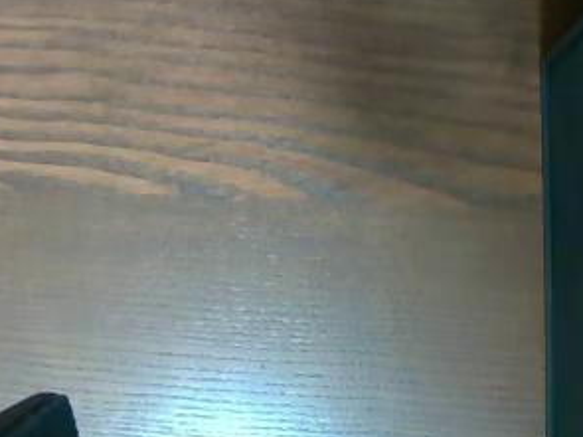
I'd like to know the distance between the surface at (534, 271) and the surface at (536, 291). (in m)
0.009 metres.

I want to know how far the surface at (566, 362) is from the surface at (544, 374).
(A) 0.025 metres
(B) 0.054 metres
(A)

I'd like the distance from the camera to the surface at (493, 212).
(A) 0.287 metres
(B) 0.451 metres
(A)

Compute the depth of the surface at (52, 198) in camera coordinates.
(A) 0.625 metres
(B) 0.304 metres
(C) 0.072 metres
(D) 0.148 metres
(B)

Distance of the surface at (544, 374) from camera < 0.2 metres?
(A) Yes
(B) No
(B)

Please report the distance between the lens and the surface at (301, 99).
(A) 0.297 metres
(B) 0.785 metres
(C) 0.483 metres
(A)

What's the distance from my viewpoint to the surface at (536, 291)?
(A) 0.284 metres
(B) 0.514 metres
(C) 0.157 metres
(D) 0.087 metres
(A)

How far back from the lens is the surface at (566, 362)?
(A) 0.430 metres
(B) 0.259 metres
(B)

